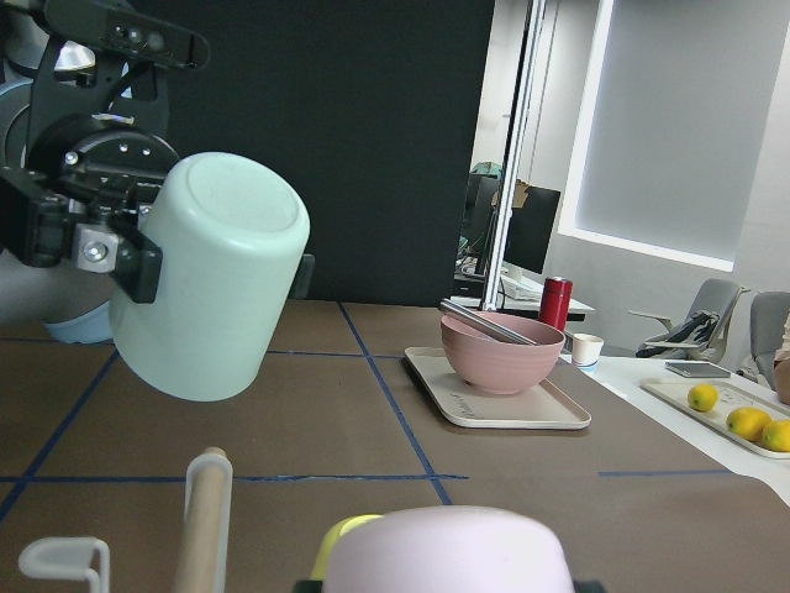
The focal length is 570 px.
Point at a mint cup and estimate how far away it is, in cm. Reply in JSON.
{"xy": [209, 272], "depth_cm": 25.5}
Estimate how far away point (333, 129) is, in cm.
132.2
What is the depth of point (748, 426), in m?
1.08
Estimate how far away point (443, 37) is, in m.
1.34
